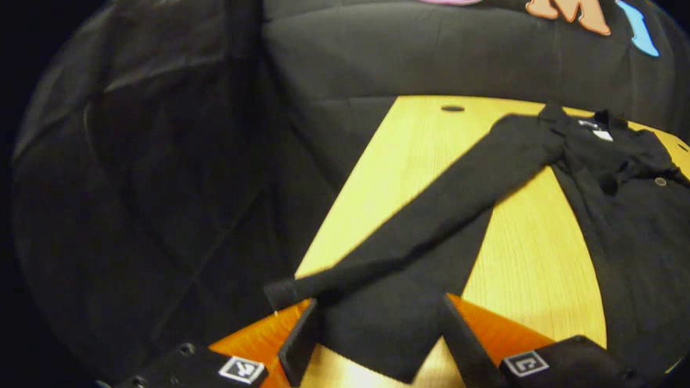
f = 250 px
The sleeve located at <438, 222> sits 192 mm from the camera.
The distance from the camera to the spot at pixel <574, 290> is 105 mm.
The scene depth at the yellow table located at <539, 270> is 131 mm.
Looking through the camera, the spot at pixel <409, 80> is about 607 mm away.
